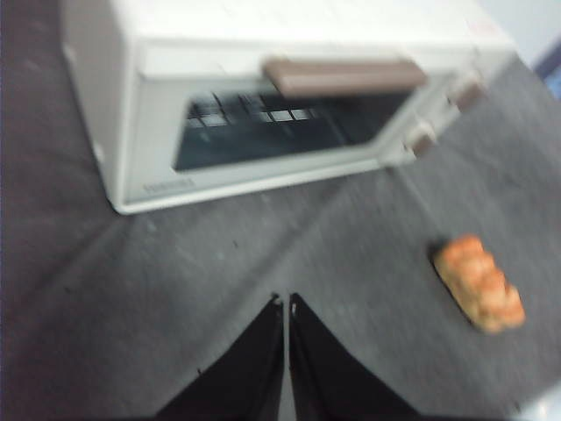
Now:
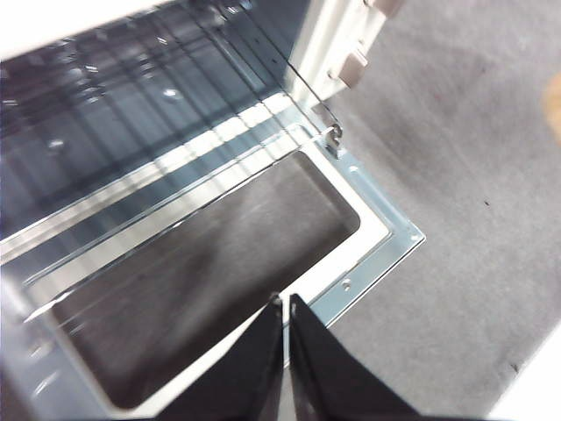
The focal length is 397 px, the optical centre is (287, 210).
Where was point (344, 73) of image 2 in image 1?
[416, 146]
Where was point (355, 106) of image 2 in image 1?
[409, 178]
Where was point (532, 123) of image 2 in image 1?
[545, 231]
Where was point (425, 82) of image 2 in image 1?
[464, 177]
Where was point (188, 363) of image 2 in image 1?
hidden
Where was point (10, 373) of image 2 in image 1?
[131, 278]
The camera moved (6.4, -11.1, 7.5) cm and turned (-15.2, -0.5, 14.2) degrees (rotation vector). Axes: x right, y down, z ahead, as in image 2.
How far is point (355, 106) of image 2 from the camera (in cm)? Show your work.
Match in image 1: (409, 178)
Lens distortion: small
Corrected for the turn = (409, 178) rotated by (15.2, 0.5, -14.2) degrees = (395, 35)
Disparity in y = 35 - 106 = -71 px
Pixels from centre = 35 - 210 = -175 px
Depth = (focal length * move down - pixels from centre * move ahead) / disparity = (397 * (-11.1) - (-175) * 7.5) / (-71) = (-4406.7 - (-1312.5)) / (-71) = -3094.2 / (-71) = 43.6 cm
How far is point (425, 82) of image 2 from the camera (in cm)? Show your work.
Match in image 1: (464, 177)
Lens distortion: small
Corrected for the turn = (464, 177) rotated by (15.2, 0.5, -14.2) degrees = (453, 19)
Disparity in y = 19 - 82 = -63 px
Pixels from centre = 19 - 210 = -191 px
Depth = (focal length * move down - pixels from centre * move ahead) / disparity = (397 * (-11.1) - (-191) * 7.5) / (-63) = (-4406.7 - (-1432.5)) / (-63) = -2974.2 / (-63) = 47.2 cm
